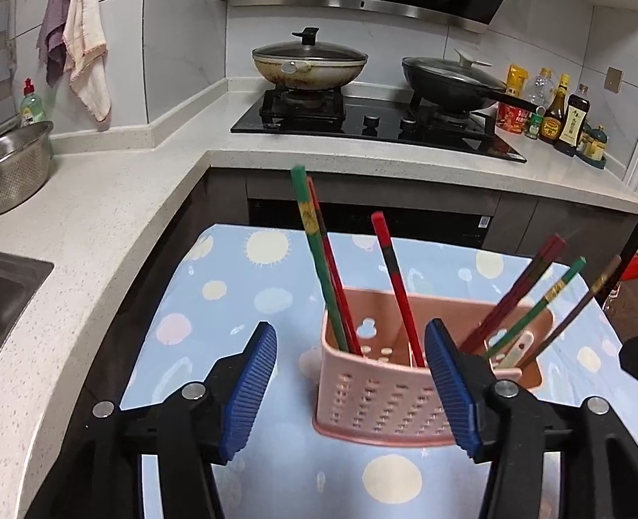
Looking through the camera, point (267, 478) is about 24.1 centimetres away.
The camera is separated from point (592, 148) by 80.7 centimetres.
How much farther point (380, 41) is than point (190, 423) from the camera: 87.2 centimetres.
Relative to the camera, point (129, 225) sits at a depth of 41.2 centimetres.
Relative to point (168, 380), point (216, 130) is further back by 41.3 centimetres.
The actual distance between point (267, 478) and point (216, 130) is close to 71.6 centimetres.
